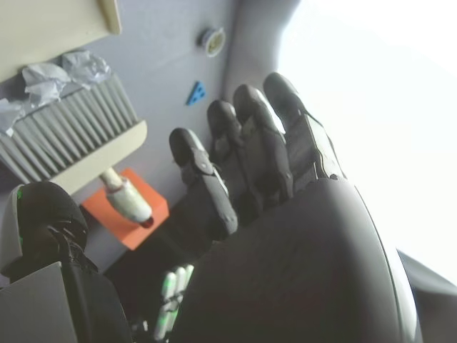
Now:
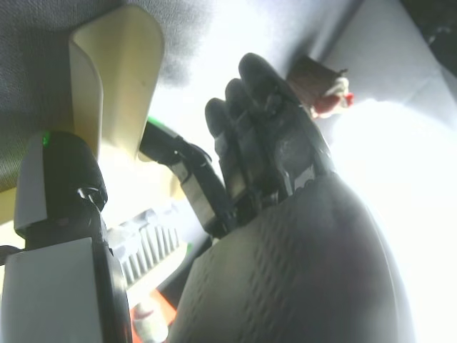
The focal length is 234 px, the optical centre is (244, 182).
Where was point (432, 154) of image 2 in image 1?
out of view
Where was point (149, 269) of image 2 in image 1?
[103, 142]
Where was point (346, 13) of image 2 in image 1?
out of view
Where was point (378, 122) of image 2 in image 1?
out of view
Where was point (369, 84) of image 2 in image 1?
out of view
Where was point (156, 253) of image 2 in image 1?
[106, 126]
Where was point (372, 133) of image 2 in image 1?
out of view
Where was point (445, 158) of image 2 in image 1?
out of view
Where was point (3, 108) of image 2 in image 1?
out of view
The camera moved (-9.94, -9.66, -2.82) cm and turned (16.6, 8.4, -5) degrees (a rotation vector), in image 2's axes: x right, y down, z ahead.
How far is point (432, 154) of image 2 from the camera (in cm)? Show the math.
In image 1: out of view, so can't triangulate
Estimated depth ≈ 32.4 cm
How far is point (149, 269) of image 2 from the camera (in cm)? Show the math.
In image 1: (103, 142)
Lens distortion: small
Without the rotation = (103, 142) rotated by (-16.6, -8.4, 5) degrees = (56, 195)
Parallax in x = 56 - 149 = -93 px
Pixels from centre = 56 - 244 = -188 px
Depth = (focal length · move right - pixels from centre · move ahead) / parallax = (234 · (-9.94) - (-188) · (-2.82)) / (-93) = (-2325.96 - 530.16) / (-93) = -2856.12 / (-93) = 30.7 cm
